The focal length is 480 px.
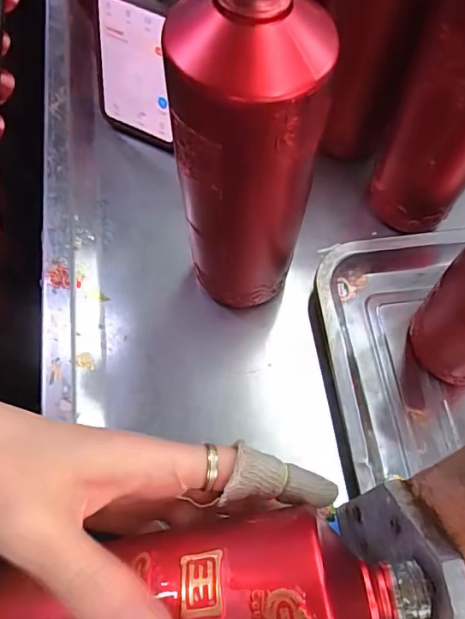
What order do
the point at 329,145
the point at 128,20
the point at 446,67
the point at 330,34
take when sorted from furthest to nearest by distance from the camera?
the point at 329,145 → the point at 128,20 → the point at 446,67 → the point at 330,34

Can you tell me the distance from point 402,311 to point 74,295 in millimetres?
256

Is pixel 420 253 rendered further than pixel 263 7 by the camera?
Yes

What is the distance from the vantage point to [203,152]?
259 millimetres

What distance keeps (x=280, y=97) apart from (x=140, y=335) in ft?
0.666

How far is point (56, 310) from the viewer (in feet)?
1.233

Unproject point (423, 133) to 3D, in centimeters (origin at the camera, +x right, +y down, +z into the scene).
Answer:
(13.2, -11.5, 35.0)

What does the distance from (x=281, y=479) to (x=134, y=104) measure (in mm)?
368

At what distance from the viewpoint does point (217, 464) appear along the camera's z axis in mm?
197

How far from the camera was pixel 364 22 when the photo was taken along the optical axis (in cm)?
38.7

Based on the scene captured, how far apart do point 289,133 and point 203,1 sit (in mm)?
66

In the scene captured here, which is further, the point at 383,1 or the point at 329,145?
the point at 329,145

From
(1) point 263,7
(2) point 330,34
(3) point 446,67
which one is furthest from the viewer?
(3) point 446,67

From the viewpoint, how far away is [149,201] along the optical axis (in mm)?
439

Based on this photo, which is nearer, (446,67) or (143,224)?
(446,67)

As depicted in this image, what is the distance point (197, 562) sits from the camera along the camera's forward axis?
0.168 meters

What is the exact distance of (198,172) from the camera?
27.3 cm

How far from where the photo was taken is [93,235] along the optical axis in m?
0.413

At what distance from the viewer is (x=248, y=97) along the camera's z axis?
0.228 meters

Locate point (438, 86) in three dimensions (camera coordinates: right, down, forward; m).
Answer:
(0.128, -0.132, 0.321)

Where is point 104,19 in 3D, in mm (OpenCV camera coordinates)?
(-97, -215, 423)

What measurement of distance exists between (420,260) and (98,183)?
0.277 m

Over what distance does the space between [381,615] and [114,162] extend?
1.363ft
